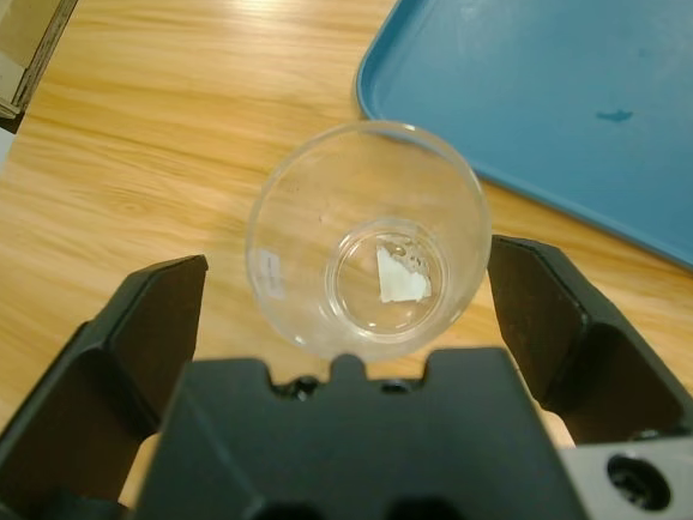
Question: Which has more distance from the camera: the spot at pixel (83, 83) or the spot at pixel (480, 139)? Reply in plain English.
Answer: The spot at pixel (83, 83) is deeper.

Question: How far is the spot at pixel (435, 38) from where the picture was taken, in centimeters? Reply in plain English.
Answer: The depth is 20.4 centimetres.

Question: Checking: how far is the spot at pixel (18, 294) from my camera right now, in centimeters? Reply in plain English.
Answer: Looks like 24.4 centimetres.

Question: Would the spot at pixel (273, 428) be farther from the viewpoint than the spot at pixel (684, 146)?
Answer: no

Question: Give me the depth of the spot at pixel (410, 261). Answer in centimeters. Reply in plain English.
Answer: I'd estimate 17.6 centimetres.

